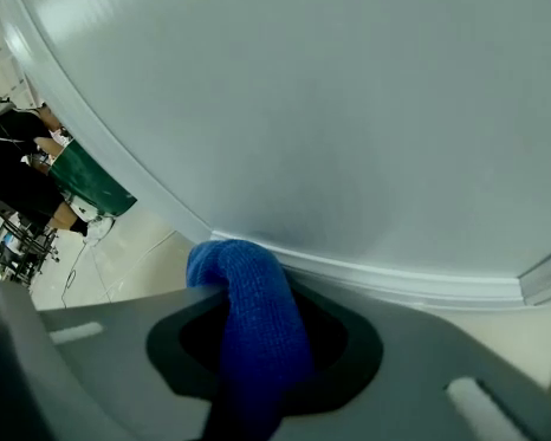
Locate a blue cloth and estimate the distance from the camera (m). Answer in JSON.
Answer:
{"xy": [250, 329], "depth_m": 0.072}

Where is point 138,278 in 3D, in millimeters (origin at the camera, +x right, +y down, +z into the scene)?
(-491, 229, 557)

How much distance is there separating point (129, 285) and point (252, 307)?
0.75 metres

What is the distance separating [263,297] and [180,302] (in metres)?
0.04

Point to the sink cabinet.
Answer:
(362, 104)

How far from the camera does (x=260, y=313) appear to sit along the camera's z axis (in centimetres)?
7.4

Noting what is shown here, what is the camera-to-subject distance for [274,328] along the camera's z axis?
0.07 m

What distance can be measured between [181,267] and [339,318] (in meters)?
0.55

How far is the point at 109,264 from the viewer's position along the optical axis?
0.69 metres

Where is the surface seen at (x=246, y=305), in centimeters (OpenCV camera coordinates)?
(-1.2, 3.8, 7.7)

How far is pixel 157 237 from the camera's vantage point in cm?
64.6

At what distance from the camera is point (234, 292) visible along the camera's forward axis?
8.2cm

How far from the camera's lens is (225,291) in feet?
0.27

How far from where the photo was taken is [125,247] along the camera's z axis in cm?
70.7

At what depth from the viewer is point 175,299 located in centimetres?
6.9
